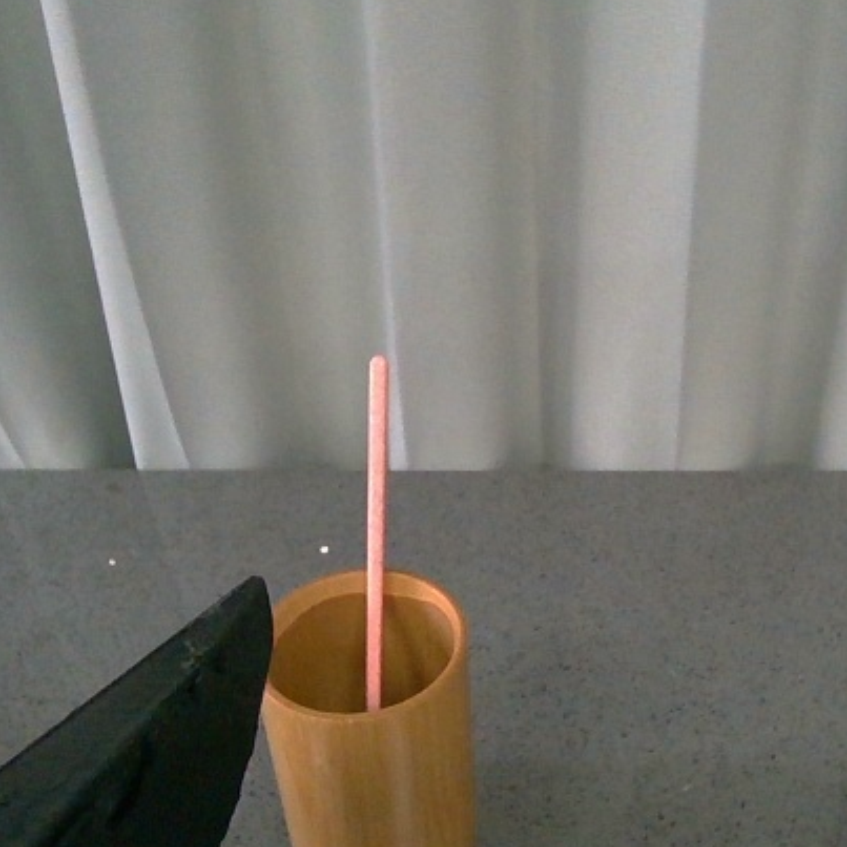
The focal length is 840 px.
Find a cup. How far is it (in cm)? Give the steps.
Location: (373, 782)
Edges: (270, 743), (472, 735)
Apparent span = sqrt((472 - 270)**2 + (743 - 735)**2) = 202 px
Physical span ~ 7.7 cm
Depth = focal length * physical span / apparent span = 840 * 7.7 / 202 = 32.0 cm
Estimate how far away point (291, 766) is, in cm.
31.1
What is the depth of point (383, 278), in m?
0.578
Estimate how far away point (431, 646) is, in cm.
35.7
